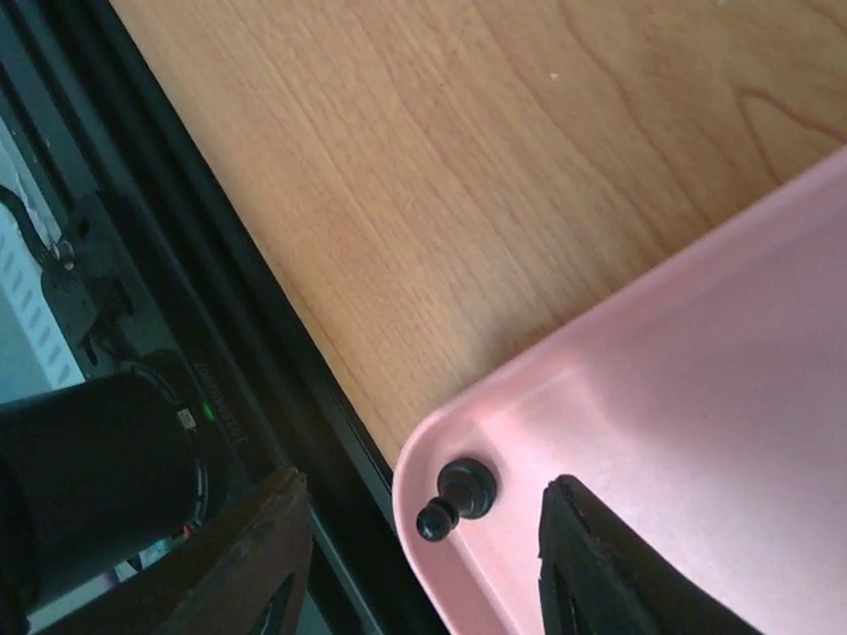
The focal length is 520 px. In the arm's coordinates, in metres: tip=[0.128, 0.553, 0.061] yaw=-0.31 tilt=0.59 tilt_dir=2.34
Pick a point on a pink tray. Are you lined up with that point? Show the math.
Pink tray: at (690, 397)
Spot straight below the gripper: (509, 431)
Error right in the image: about 0.038 m
Error up in the image: about 0.015 m
Image right, in the arm's axes = (cos(yaw), sin(yaw)) = (cos(-0.31), sin(-0.31)) = (0.952, -0.305)
Image up, in the arm's axes = (-sin(yaw), cos(yaw)) = (0.305, 0.952)
Move = error right * image right + error up * image up = 0.038 * (0.952, -0.305) + 0.015 * (0.305, 0.952) = (0.041, 0.003) m
New position = tip + move = (0.128, 0.553) + (0.041, 0.003) = (0.169, 0.556) m
Length of the move = sqrt(0.041^2 + 0.003^2) = 0.041 m
Lined up (within 0.02 m)? 0.041 >= 0.02, so no
